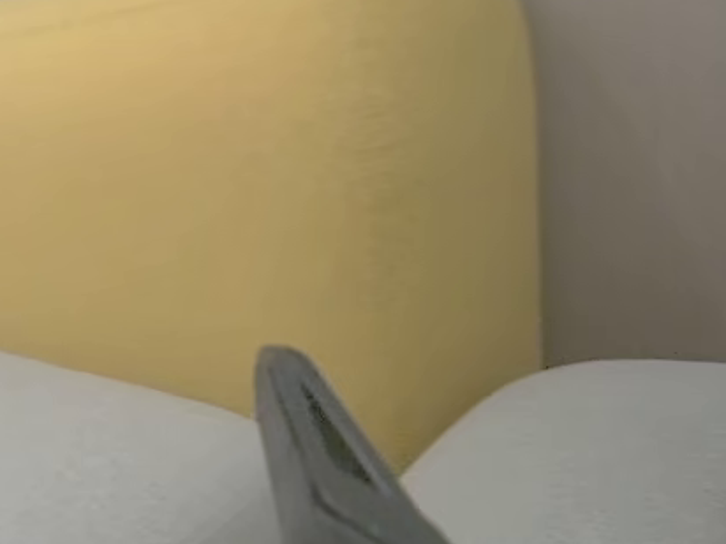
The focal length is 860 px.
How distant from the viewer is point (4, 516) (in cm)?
51.6

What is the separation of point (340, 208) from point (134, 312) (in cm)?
23.6

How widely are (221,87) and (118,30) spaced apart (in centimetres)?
12.8

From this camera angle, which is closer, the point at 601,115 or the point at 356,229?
the point at 356,229

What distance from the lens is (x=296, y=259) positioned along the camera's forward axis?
0.684m

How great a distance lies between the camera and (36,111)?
2.513ft

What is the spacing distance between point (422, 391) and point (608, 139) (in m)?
0.302

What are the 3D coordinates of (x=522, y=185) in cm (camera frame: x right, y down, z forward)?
(13.2, -7.4, 83.4)

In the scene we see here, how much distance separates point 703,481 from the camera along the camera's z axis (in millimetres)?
508

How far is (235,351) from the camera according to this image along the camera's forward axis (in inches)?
28.88

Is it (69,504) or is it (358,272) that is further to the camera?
(358,272)

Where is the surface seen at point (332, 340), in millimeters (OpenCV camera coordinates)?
(-24, 54, 695)

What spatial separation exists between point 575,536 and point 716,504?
7.0 cm

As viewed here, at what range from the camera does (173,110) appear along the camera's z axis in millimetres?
690

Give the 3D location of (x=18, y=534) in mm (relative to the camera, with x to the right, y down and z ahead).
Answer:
(-207, 165, 501)

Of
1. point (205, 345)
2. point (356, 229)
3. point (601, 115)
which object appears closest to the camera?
point (356, 229)

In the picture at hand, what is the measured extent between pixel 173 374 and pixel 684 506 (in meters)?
0.435

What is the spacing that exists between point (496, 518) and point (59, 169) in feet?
1.625

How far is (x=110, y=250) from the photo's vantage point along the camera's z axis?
2.521 ft

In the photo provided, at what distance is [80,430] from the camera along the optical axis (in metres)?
0.628

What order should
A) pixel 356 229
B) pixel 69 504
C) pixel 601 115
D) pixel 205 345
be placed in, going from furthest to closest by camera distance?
pixel 601 115
pixel 205 345
pixel 356 229
pixel 69 504

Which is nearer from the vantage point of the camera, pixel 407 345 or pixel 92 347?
pixel 407 345

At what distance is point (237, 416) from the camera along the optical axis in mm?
685
